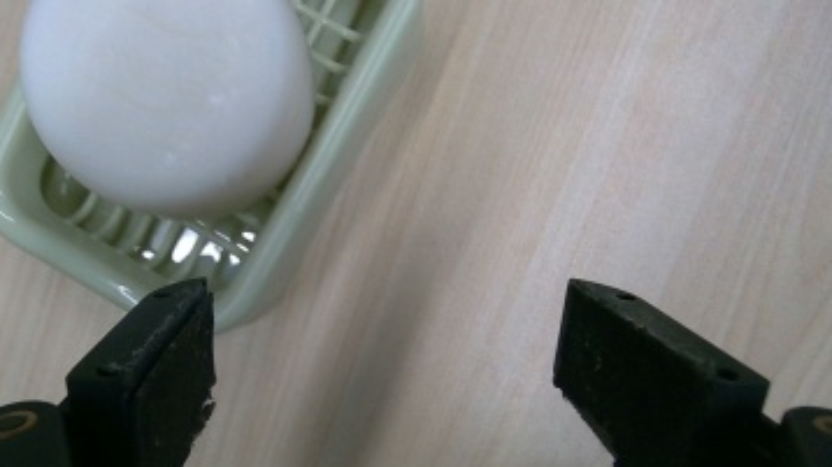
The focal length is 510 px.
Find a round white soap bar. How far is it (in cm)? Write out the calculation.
Location: (168, 84)
Edge pixels: (29, 108), (312, 108)
Size in pixels = 312 - 29 = 283 px
True size ≈ 6.2 cm
Distance from the camera = focal length · true size / size in pixels = 510 · 6.2 / 283 = 11.2 cm
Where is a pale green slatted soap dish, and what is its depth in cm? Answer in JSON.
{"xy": [126, 249], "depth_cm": 14.9}
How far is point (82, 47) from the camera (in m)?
0.106
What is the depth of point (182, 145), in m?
0.108
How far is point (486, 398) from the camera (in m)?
0.161
